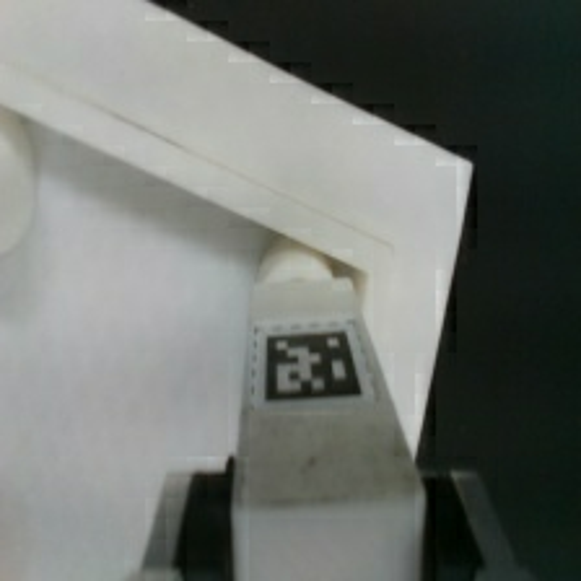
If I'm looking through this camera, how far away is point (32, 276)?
15.6 centimeters.
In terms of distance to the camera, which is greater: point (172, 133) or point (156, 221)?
Point (156, 221).
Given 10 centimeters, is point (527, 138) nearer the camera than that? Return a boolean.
False
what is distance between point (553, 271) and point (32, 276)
20.3 centimeters.
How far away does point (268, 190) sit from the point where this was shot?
12.9 centimeters.
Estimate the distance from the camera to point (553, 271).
16.5 centimeters.
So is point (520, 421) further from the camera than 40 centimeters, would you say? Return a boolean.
False
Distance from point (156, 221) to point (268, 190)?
5.1 centimeters.
